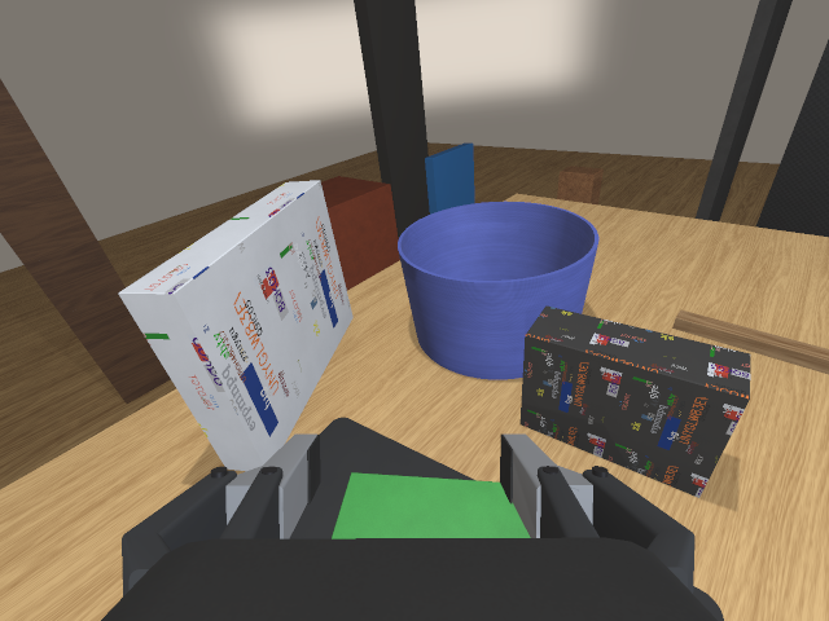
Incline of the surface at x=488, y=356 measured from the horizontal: 86°
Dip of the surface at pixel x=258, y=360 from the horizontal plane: 90°
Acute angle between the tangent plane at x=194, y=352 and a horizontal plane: 90°
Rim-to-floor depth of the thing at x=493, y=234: 11.9 centimetres
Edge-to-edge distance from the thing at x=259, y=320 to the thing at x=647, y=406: 22.1 centimetres
